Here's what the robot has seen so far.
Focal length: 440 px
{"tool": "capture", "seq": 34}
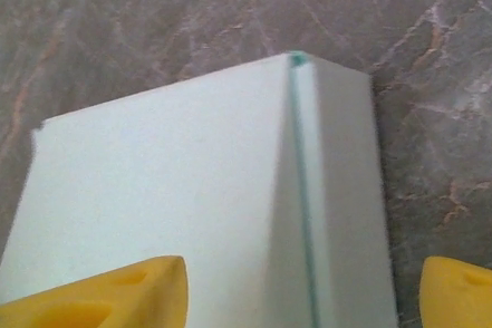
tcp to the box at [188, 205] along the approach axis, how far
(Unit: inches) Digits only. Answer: 1.4
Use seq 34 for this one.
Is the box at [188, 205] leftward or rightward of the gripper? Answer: left
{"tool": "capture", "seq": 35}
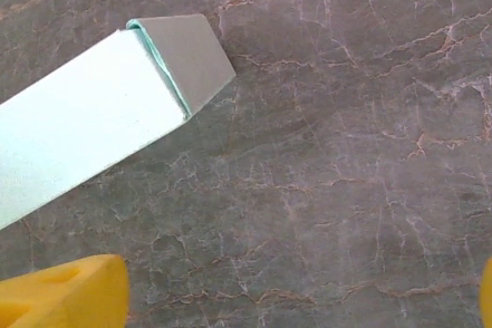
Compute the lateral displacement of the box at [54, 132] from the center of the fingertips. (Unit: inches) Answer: left: 3.8
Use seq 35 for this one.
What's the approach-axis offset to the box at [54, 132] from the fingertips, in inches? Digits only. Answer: 3.0
